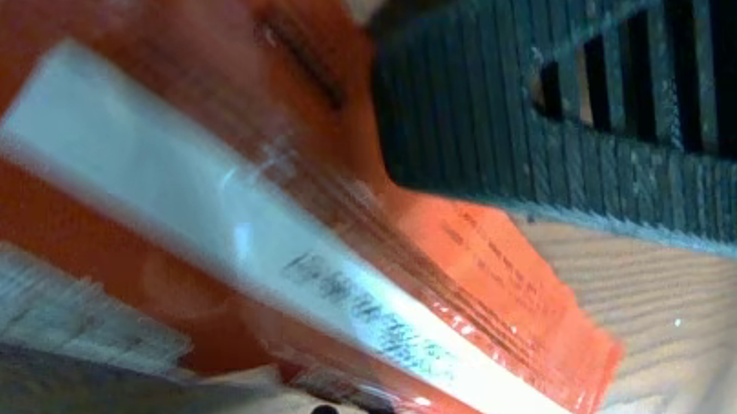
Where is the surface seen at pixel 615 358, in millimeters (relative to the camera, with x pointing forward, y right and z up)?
(213, 88, -54)

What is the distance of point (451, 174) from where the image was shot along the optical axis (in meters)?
0.068

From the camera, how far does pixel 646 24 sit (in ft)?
0.217

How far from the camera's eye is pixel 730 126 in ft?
0.226

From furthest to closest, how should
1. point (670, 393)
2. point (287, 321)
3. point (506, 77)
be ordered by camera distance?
point (670, 393)
point (287, 321)
point (506, 77)

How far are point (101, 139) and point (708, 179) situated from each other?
0.069 meters

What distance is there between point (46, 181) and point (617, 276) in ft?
0.582

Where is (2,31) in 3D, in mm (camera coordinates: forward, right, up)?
(60, -38, 18)

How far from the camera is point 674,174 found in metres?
0.066

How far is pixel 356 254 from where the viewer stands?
0.097 metres

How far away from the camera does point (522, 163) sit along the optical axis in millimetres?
67

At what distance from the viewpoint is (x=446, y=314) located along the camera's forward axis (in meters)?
0.115

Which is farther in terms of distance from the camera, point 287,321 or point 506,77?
point 287,321

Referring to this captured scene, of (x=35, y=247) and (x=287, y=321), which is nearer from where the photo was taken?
(x=35, y=247)

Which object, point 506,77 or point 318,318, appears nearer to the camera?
point 506,77

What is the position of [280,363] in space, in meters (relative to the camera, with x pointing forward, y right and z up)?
(0.094, -0.014, -0.025)

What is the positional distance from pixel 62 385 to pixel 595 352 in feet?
0.537

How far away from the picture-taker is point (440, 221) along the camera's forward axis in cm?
11.2

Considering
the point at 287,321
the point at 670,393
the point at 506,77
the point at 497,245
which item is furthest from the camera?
the point at 670,393

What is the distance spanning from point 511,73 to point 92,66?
4.7cm

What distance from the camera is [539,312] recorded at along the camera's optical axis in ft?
0.493
